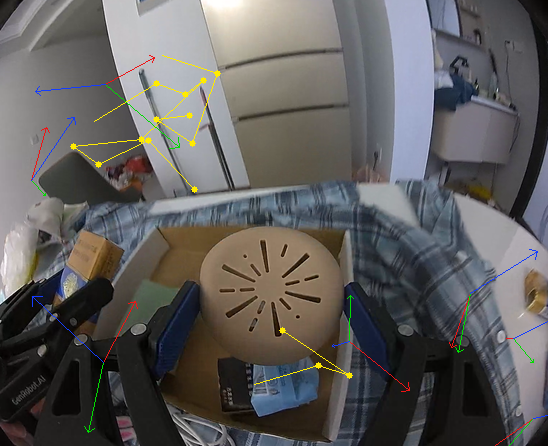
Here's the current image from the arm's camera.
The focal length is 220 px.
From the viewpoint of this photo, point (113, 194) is 924 mm away.
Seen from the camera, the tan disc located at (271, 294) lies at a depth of 113 mm.
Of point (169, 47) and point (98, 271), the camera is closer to point (98, 271).
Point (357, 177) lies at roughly 1322 mm from the camera.
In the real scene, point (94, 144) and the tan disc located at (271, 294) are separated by 3150 mm, point to point.
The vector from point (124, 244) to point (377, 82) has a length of 1365 mm.
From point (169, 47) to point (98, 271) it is 1612 mm.
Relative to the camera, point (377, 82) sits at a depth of 981 mm.
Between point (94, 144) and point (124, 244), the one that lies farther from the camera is point (94, 144).
